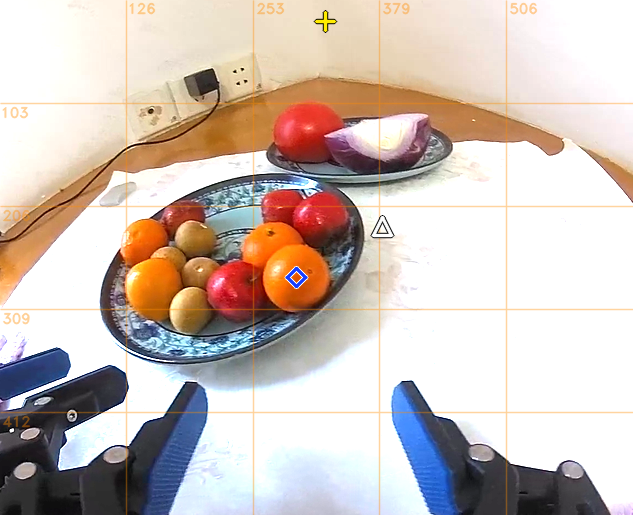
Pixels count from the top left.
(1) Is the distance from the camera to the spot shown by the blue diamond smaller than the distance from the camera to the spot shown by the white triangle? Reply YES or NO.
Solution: YES
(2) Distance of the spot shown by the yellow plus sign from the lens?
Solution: Around 578 mm
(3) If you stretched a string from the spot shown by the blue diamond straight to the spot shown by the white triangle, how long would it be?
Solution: Around 100 mm
